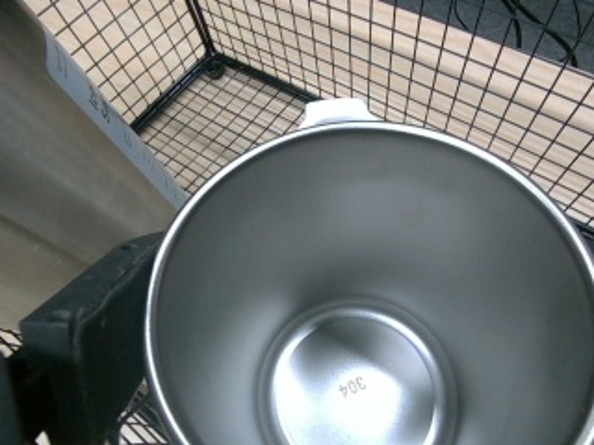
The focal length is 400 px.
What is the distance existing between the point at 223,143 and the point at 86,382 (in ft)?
0.743

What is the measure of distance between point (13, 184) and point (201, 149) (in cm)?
17.9

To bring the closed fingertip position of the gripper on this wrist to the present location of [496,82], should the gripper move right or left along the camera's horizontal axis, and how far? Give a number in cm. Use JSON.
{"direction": "right", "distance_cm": 11.9}

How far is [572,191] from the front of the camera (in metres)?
0.213

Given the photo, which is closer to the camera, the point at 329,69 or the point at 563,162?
the point at 563,162

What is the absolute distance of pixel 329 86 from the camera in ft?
0.932

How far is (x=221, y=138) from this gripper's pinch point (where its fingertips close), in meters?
0.187

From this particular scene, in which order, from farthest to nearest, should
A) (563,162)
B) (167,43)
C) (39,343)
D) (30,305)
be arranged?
(167,43)
(563,162)
(30,305)
(39,343)

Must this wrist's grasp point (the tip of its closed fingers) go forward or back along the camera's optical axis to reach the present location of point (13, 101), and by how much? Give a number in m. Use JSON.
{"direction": "back", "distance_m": 0.021}

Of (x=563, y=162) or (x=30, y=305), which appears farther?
(x=563, y=162)

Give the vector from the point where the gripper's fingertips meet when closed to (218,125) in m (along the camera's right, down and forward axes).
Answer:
(-0.069, -0.073, 0.168)

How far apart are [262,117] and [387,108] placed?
8.5 centimetres

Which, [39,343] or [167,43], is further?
[167,43]

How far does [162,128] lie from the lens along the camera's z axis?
0.284m

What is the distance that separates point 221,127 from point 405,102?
0.405 ft

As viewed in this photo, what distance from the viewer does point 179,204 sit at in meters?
0.174

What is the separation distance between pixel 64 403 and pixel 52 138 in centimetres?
6.9

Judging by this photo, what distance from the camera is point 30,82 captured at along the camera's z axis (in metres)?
0.094

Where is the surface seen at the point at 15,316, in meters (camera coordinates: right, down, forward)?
(-0.088, 0.029, 0.131)

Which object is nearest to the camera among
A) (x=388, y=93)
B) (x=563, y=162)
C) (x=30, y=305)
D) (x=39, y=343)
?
(x=39, y=343)

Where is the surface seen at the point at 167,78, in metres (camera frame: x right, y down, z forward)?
(-0.096, -0.108, 0.308)

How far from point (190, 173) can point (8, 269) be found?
0.159m

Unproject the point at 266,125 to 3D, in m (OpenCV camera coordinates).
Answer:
(-0.020, -0.066, 0.275)

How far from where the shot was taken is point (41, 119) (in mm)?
98

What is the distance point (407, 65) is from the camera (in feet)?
0.929

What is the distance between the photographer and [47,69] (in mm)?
100

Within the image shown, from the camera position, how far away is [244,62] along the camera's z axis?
1.004ft
